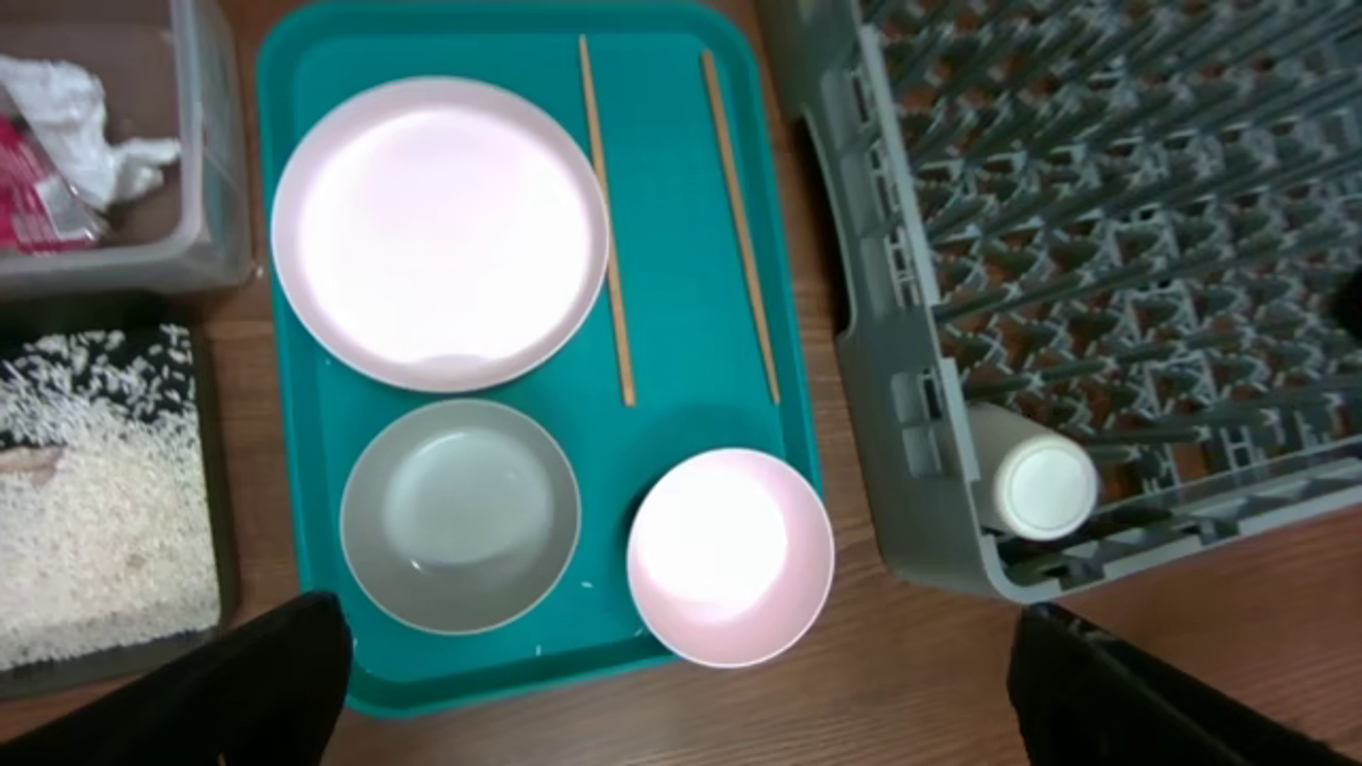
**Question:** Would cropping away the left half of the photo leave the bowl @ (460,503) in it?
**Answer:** No.

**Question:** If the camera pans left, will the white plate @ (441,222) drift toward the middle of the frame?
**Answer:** Yes.

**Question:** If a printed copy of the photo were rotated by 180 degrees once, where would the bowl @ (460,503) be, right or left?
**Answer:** Right.

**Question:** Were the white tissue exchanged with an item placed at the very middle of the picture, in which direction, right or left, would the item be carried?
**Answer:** Left.

